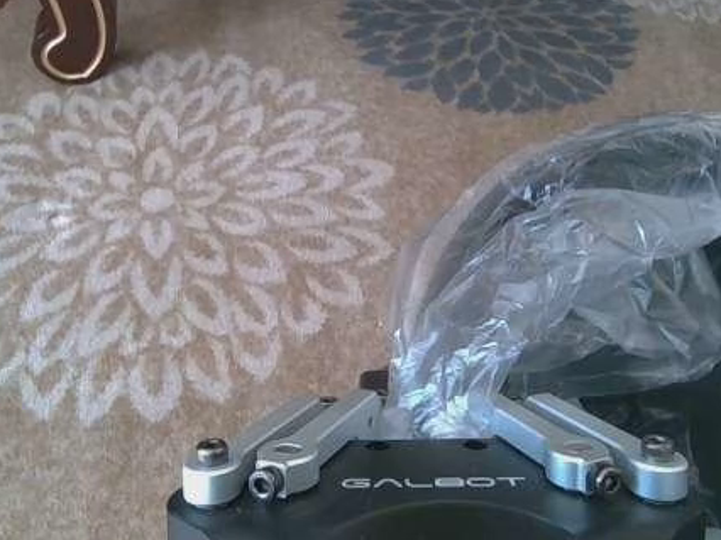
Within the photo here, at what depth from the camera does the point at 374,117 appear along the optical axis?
714 mm

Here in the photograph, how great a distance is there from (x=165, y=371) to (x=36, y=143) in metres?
0.310

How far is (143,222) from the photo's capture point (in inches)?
24.68

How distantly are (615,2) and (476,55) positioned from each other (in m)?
0.234

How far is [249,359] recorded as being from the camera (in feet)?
1.801

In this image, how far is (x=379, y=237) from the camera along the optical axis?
0.622m

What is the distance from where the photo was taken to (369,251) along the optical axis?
0.613m

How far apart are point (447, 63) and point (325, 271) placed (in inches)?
12.88

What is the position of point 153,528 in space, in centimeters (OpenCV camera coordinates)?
(-14.3, 17.8, 47.4)

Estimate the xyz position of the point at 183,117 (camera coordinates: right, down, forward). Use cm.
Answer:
(-18.8, -16.3, 70.7)

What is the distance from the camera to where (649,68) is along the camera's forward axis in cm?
77.5

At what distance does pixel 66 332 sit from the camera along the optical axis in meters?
0.559

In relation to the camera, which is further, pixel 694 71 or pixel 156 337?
pixel 694 71

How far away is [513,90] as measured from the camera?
0.745m

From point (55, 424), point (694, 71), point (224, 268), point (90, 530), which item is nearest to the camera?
point (90, 530)

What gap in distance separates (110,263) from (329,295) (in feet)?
0.649

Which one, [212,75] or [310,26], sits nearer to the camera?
[212,75]

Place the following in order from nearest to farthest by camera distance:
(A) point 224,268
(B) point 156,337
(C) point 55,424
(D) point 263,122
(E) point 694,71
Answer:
(C) point 55,424, (B) point 156,337, (A) point 224,268, (D) point 263,122, (E) point 694,71

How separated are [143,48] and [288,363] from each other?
1.475 feet

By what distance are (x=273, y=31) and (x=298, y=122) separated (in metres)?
0.166

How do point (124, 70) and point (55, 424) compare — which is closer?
point (55, 424)

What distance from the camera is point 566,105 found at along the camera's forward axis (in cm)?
73.2

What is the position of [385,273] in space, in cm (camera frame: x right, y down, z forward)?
(2.3, 0.2, 59.7)
